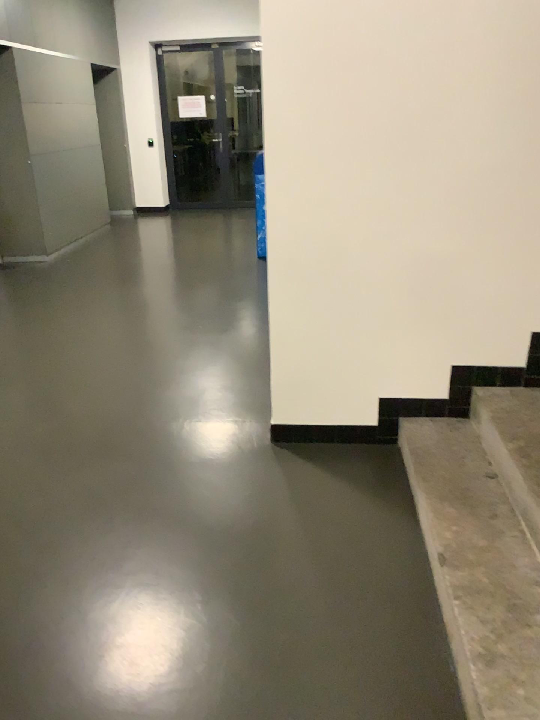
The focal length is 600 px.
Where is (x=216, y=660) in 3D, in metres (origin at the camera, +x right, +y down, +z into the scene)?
(-0.15, 0.87, 1.69)

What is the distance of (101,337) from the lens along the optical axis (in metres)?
4.13

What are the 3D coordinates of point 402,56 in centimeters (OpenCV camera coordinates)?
(48, -106, 214)

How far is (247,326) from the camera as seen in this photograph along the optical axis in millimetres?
4371

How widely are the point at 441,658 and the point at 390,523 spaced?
60cm

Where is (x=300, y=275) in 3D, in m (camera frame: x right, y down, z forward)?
(0.13, -0.32, 2.47)

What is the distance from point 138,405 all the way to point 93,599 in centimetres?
139

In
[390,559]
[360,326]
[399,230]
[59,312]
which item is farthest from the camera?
[59,312]

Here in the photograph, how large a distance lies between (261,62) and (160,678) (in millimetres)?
2113

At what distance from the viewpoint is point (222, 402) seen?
321 centimetres

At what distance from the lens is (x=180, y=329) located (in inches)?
170

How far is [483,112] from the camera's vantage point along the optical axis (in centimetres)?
219

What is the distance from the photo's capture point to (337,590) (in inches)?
75.5

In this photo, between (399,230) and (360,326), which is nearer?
(399,230)

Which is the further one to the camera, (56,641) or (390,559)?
(390,559)

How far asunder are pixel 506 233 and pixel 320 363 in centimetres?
91

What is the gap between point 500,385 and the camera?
2533 millimetres

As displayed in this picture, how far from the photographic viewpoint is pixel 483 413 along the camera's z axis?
2.34 meters

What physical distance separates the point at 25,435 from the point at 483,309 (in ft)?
7.18

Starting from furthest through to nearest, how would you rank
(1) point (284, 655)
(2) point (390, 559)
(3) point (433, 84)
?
1. (3) point (433, 84)
2. (2) point (390, 559)
3. (1) point (284, 655)

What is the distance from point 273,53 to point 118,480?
1796 mm

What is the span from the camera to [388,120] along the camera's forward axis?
223cm

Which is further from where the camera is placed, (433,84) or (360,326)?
(360,326)
